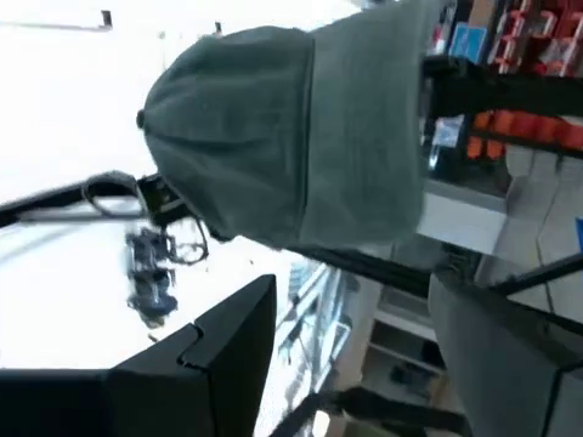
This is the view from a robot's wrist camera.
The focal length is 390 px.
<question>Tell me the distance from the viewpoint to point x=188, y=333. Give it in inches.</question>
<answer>2.7 inches</answer>
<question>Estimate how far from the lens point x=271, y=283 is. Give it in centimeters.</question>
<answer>9.7 centimeters</answer>
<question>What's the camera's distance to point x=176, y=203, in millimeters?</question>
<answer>407 millimeters</answer>
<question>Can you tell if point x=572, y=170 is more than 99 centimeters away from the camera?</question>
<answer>yes</answer>
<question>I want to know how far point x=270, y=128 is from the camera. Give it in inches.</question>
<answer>12.0 inches</answer>
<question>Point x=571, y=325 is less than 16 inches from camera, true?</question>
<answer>no</answer>
